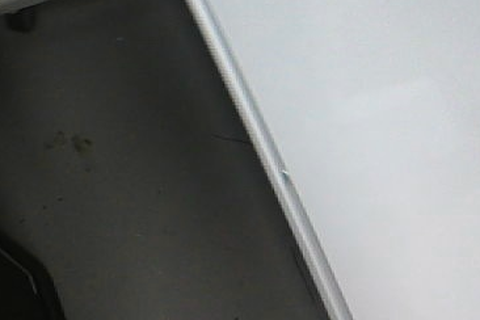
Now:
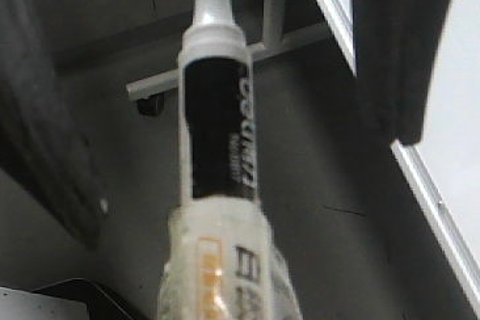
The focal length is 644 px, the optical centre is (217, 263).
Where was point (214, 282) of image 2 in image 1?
moved
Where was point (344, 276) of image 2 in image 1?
[232, 206]
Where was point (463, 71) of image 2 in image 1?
[306, 32]
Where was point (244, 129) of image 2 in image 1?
moved
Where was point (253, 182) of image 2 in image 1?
moved
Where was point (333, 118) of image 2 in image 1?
hidden
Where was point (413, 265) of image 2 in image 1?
hidden
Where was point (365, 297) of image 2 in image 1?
[252, 228]
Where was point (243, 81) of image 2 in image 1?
moved
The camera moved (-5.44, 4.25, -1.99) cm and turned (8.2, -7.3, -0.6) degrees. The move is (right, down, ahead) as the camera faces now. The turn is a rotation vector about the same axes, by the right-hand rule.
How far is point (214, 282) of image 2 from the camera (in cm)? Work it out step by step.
In image 1: it moved, so can't triangulate
Estimated depth ≈ 11.4 cm
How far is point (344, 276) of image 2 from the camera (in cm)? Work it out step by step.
In image 1: (232, 206)
Lens distortion: small
With the camera's turn undone = (232, 206) rotated by (-8.2, 7.3, 0.6) degrees = (315, 299)
Shift in x = 315 − 344 = -29 px
Pixels from centre = 315 − 217 = 98 px
Depth = (focal length × move right − pixels from centre × move ahead) / shift = (644 × (-5.44) − 98 × (-1.99)) / (-29) = (-3503.36 − (-195.02)) / (-29) = -3308.34 / (-29) = 114.1 cm
